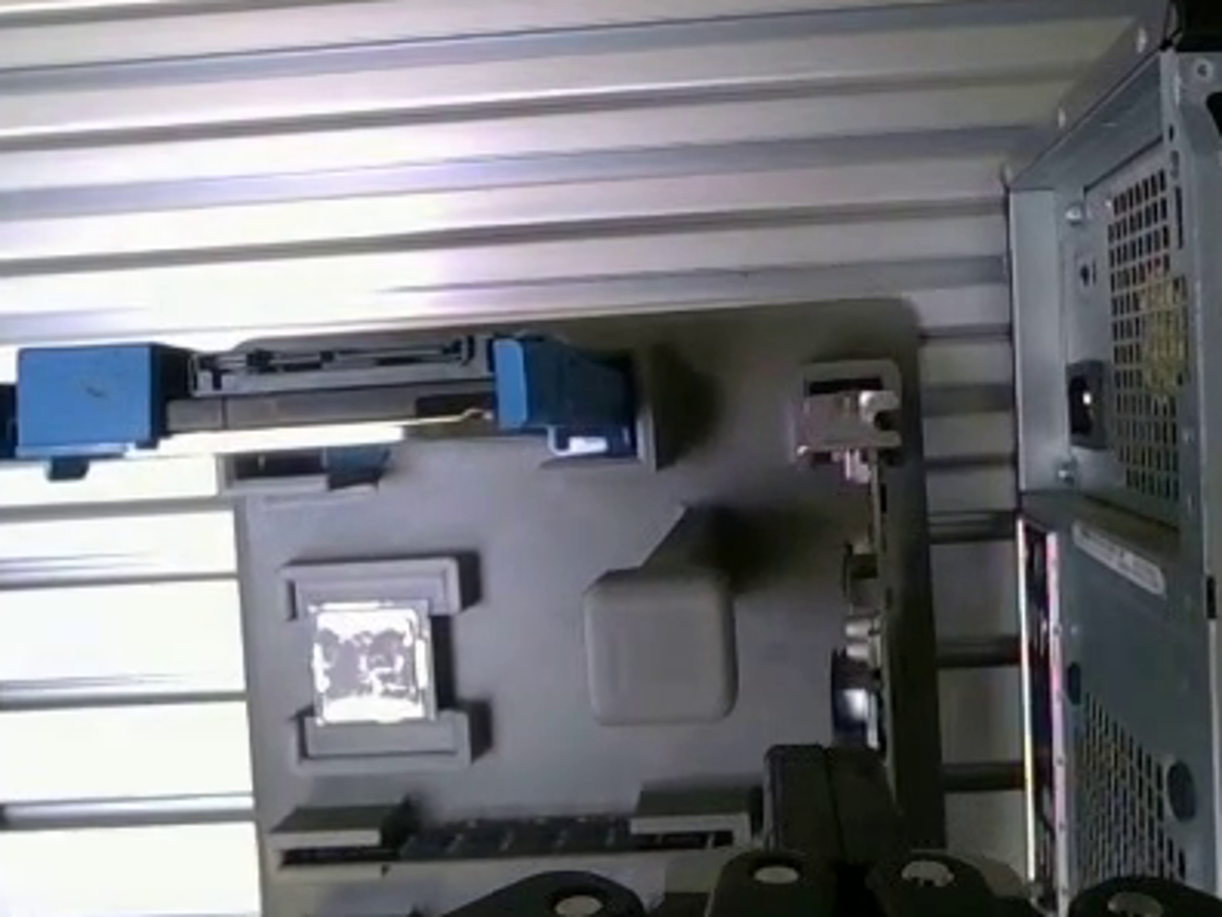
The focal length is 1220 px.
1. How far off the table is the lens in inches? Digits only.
14.9
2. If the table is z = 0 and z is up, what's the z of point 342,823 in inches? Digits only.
0.9
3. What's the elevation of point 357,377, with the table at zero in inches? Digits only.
6.0
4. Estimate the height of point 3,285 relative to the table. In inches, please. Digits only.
0.0
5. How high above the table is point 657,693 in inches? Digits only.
5.6
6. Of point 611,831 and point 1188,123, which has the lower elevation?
point 611,831
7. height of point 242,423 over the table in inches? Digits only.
6.0
